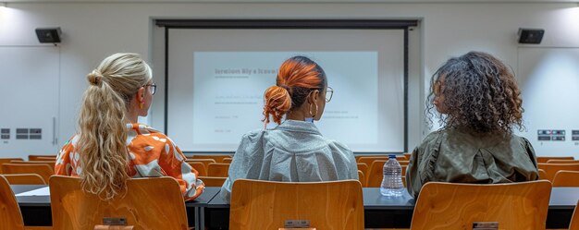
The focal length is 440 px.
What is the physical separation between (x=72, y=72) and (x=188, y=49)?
1.75 metres

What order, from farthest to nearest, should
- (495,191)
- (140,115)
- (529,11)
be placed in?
(529,11) → (140,115) → (495,191)

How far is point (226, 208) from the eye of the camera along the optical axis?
4.32 ft

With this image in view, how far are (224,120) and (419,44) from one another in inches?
125

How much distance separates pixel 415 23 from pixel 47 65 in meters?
5.56

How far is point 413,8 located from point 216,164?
4.71 m

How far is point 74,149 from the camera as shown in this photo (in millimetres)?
1475

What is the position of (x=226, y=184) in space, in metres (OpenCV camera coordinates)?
(-0.21, 0.23, 1.42)

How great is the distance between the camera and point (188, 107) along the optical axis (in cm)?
664

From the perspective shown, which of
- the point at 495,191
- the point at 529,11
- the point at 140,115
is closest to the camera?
the point at 495,191

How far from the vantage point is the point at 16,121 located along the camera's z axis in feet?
21.7

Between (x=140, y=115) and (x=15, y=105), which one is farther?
(x=15, y=105)

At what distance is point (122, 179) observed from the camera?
127cm

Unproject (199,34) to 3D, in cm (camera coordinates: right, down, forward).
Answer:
(-137, -123, 666)

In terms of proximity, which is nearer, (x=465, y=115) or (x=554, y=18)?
(x=465, y=115)

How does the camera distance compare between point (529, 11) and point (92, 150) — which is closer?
point (92, 150)

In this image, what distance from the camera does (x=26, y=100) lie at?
6590 mm

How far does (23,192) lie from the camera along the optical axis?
63.0 inches

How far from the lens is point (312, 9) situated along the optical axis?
21.1 feet

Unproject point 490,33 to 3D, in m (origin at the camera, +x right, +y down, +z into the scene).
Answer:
(2.95, -1.20, 6.42)

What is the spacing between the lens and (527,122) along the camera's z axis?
626 cm

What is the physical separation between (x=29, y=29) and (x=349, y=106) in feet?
16.2

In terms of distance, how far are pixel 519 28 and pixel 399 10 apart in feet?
5.80
